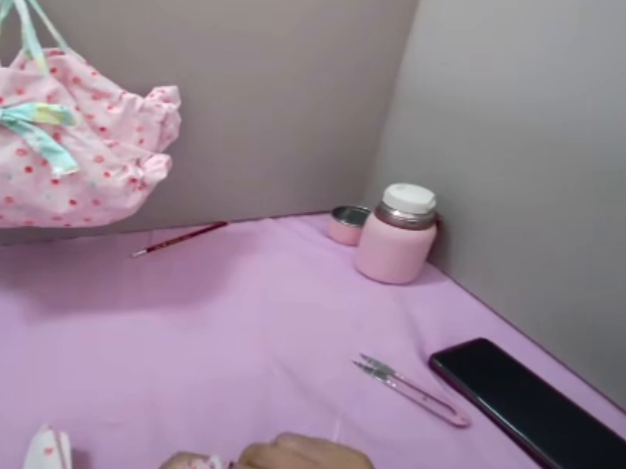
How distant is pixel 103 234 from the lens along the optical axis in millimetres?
638

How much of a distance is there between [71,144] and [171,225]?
315 mm

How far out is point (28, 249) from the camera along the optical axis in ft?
1.90

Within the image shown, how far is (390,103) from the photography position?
641 millimetres

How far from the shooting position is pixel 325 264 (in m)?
0.64

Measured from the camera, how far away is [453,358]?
1.765ft

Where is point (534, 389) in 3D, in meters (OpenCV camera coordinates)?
(0.188, 0.175, 0.522)

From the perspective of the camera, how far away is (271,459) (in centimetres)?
29.1

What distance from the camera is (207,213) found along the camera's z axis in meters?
0.67

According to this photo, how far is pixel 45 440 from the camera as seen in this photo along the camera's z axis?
34.9cm

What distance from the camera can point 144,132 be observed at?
1.472 feet

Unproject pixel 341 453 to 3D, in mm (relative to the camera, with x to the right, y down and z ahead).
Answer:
(11, 155, 308)

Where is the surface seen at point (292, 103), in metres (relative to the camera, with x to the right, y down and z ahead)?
(-0.024, -0.224, 0.599)

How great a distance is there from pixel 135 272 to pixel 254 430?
0.851ft
